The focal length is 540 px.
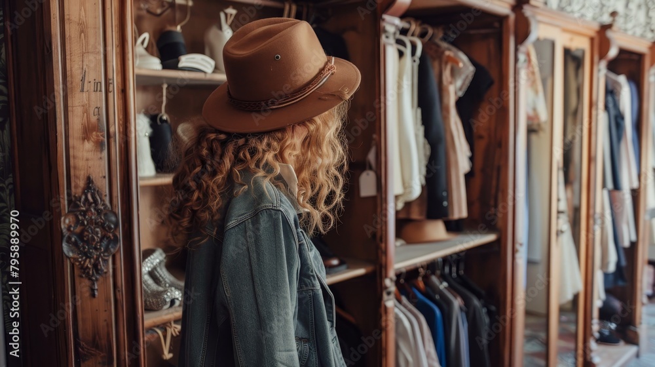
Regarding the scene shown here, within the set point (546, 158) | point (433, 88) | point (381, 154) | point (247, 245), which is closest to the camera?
point (247, 245)

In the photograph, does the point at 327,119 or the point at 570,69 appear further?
the point at 570,69

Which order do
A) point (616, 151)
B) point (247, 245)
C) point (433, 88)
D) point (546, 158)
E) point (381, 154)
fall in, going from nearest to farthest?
point (247, 245) → point (381, 154) → point (433, 88) → point (546, 158) → point (616, 151)

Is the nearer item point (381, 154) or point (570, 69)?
point (381, 154)

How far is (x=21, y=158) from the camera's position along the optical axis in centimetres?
121

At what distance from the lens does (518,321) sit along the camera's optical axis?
231 cm

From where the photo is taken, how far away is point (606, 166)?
3.02m

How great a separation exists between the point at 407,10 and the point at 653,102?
2.38 m

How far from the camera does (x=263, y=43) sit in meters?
1.10

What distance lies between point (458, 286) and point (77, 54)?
5.55 ft

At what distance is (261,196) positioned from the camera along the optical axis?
3.38 feet

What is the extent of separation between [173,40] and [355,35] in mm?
575

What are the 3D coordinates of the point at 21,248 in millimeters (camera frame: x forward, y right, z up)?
(1247, -712, -150)

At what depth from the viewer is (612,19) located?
2.68 meters

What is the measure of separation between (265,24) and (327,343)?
2.28 feet

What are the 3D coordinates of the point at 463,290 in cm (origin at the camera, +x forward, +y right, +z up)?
(219, 56, -44)

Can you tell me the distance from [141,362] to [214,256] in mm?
343

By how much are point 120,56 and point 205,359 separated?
2.17ft

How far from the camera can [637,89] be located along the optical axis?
10.6 feet

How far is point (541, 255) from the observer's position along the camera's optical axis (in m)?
2.54

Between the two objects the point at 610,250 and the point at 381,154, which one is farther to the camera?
the point at 610,250

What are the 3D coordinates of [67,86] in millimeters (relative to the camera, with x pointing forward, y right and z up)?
(1078, -522, 195)

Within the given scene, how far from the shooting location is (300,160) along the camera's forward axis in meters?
1.18
